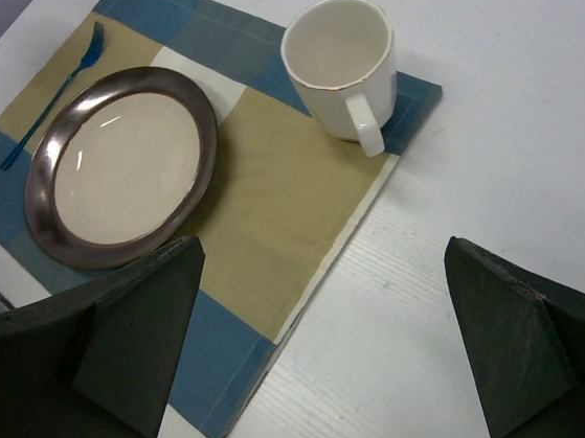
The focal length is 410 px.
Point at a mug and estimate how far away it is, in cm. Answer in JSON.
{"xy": [337, 48], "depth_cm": 34.1}
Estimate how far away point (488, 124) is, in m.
0.37
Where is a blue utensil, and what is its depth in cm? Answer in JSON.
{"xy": [92, 53], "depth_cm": 51.5}
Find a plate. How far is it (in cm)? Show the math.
Position in the image: (122, 163)
Edge pixels: (59, 260), (183, 75)
Size in the image = √((183 − 59)² + (260 − 75)²) = 223 px
Physical size ≈ 22.0 cm
Depth = focal length × physical size ÷ size in the image = 410 × 22.0 ÷ 223 = 40.4 cm
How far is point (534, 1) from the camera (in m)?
0.40
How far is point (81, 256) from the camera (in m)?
0.39
